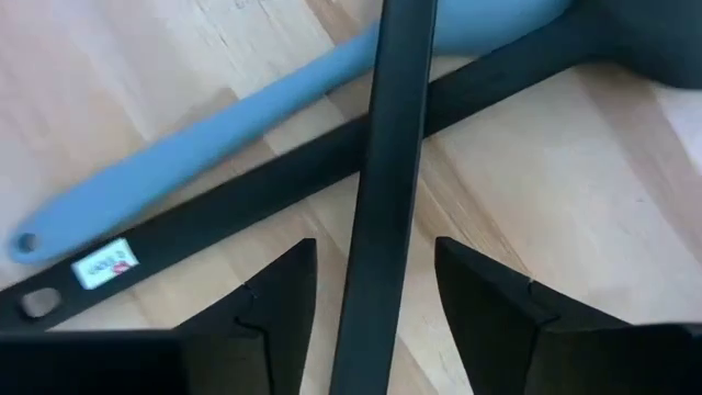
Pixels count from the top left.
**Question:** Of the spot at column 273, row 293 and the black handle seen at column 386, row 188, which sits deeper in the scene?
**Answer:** black handle seen at column 386, row 188

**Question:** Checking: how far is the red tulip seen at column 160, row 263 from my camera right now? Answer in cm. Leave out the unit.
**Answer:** not in the image

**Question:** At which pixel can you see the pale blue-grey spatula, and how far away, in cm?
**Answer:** column 197, row 154, 13.8 centimeters

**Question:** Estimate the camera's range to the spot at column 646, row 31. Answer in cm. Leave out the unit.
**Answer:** 11.0

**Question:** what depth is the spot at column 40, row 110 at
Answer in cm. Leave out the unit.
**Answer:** 15.1

